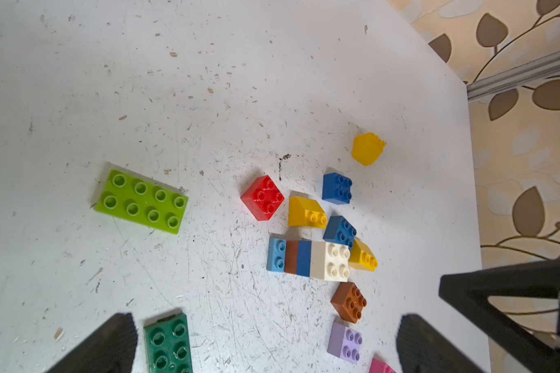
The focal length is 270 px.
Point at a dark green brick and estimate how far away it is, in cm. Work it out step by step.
Pixel: (169, 361)
Endpoints: (148, 367), (192, 363)
Apparent size = √((192 − 148)² + (367 − 363)²) = 44 px
Actual size ≈ 3.3 cm
Depth = focal length × actual size / apparent size = 270 × 3.3 / 44 = 20.2 cm
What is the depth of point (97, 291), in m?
0.197
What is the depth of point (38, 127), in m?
0.192
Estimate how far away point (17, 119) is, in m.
0.186
